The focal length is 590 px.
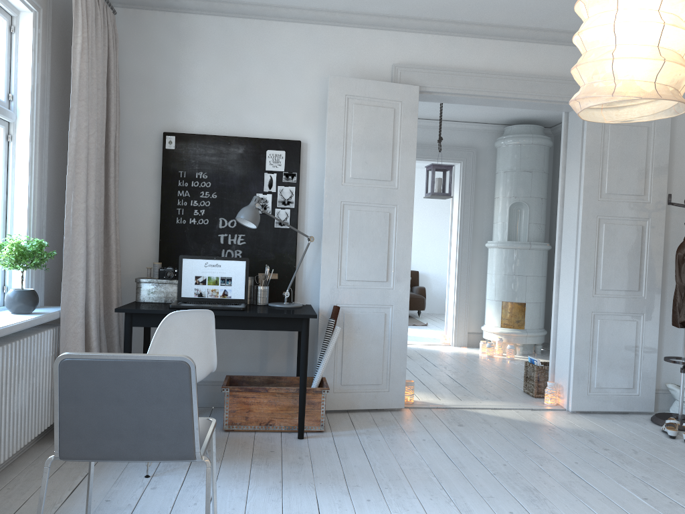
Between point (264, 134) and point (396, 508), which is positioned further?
point (264, 134)

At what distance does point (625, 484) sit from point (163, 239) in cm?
318

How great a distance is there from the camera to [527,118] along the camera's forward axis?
7064 mm

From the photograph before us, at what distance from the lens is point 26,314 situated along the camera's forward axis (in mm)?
2997

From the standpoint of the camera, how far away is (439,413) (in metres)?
4.30

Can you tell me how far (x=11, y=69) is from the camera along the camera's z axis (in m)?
3.16

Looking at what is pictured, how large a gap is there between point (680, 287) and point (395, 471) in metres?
2.54

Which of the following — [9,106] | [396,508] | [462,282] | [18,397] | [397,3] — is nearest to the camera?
[396,508]

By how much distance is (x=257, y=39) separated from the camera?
13.7ft

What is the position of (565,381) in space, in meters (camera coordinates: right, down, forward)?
(1.72, 0.87, 4.57)

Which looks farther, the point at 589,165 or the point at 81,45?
the point at 589,165

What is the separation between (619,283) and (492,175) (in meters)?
3.34

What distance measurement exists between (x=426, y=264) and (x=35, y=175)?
29.3 feet

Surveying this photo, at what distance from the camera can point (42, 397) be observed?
3.16 m

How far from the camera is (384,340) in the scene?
4263 mm

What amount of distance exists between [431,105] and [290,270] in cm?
333

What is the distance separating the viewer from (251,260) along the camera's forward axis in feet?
13.7

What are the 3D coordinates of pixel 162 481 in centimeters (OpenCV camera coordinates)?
(-86, 102, 285)

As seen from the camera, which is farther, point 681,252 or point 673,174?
point 673,174

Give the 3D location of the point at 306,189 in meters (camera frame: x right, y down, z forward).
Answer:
(-0.26, -0.56, 4.26)

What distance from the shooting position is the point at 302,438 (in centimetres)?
358

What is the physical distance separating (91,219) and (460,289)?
504cm

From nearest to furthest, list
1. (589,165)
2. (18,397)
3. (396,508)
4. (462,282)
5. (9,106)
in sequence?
(396,508)
(18,397)
(9,106)
(589,165)
(462,282)
